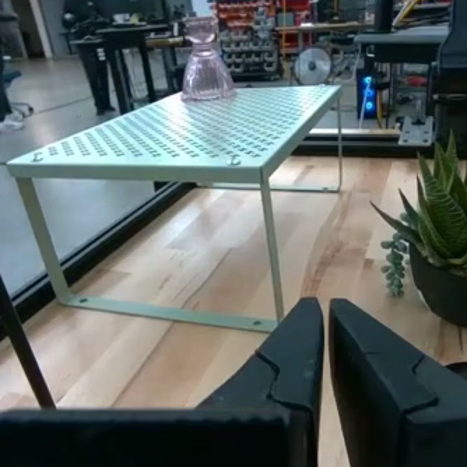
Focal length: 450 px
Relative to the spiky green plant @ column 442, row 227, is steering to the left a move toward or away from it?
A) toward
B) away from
B
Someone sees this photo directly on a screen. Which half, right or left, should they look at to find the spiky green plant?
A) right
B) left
A
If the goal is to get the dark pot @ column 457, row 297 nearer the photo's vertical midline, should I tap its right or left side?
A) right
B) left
A
